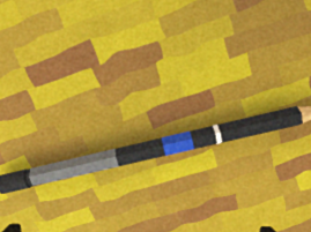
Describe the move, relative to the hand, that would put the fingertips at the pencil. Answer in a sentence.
The arm brings its fingertips to the pencil by translating the gripper 0.8 cm to the right, 2.6 cm up and 2.1 cm forward.
